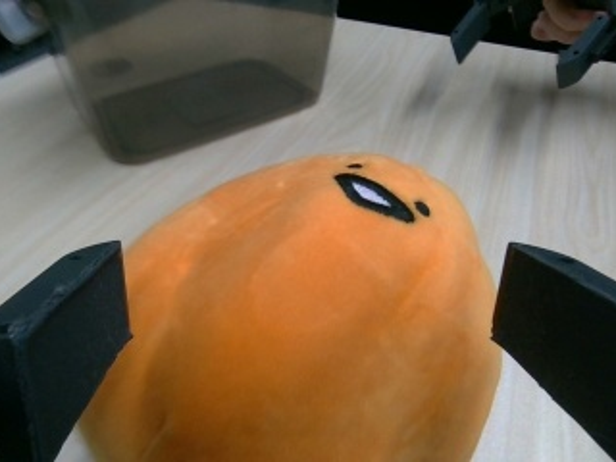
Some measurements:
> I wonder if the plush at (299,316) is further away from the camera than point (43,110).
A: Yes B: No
B: No
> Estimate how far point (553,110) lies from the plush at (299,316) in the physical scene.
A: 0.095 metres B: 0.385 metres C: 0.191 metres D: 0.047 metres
B: 0.385 metres
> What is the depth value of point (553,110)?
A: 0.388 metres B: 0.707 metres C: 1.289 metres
A: 0.388 metres
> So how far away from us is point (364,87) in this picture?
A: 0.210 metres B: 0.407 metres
B: 0.407 metres
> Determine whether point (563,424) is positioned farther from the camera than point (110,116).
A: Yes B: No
B: No
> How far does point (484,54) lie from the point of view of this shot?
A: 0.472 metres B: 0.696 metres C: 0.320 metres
A: 0.472 metres
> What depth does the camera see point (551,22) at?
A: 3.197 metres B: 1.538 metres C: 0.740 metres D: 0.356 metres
D: 0.356 metres
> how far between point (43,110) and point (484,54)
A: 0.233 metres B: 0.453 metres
B: 0.453 metres
